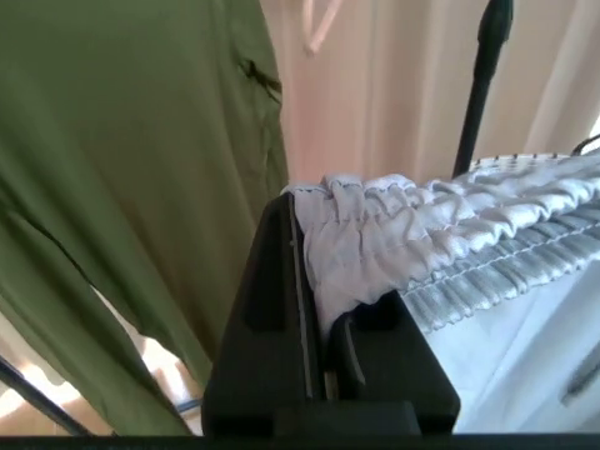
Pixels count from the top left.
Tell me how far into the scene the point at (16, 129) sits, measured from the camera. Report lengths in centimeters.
~23.6 cm.
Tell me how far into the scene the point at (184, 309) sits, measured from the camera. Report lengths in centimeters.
~47.7 cm.
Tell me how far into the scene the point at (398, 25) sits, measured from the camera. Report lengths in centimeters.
~74.9 cm.
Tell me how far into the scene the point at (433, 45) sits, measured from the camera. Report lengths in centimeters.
~79.5 cm.
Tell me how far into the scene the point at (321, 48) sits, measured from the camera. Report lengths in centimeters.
~72.9 cm.
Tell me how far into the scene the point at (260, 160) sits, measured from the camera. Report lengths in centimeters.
~59.9 cm.
